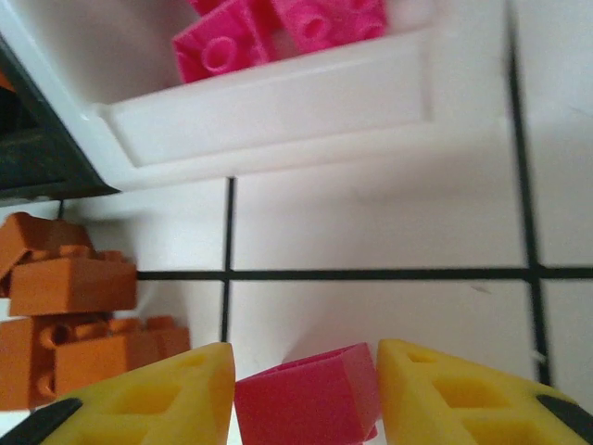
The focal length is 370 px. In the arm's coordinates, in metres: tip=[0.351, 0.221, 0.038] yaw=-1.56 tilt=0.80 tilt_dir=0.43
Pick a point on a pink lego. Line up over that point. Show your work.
Pink lego: pixel (307, 394)
Where the gripper would land: (304, 361)
Error right in the image ≈ 0.002 m
Error up in the image ≈ -0.007 m
Image right, in the arm's axes = (cos(yaw), sin(yaw)) = (cos(-1.56), sin(-1.56)) = (0.011, -1.000)
Image up, in the arm's axes = (-sin(yaw), cos(yaw)) = (1.000, 0.011)
Move = error right * image right + error up * image up = 0.002 * (0.011, -1.000) + (-0.007) * (1.000, 0.011) = (-0.007, -0.002) m
Target = tip + move = (0.351, 0.221) + (-0.007, -0.002) = (0.344, 0.219) m
Length of the move = sqrt((-0.007)^2 + (-0.002)^2) = 0.007 m
Lined up before moving (within 0.02 m)? 0.007 < 0.02, so yes
